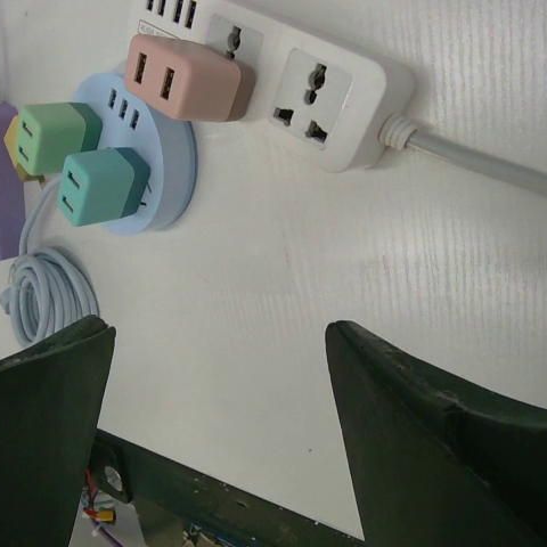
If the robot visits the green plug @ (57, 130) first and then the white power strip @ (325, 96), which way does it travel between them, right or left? Right
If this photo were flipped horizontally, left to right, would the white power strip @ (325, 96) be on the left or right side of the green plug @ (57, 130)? Left
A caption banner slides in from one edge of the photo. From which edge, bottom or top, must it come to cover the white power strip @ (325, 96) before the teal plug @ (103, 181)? Top
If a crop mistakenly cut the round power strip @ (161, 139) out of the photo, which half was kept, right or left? Right
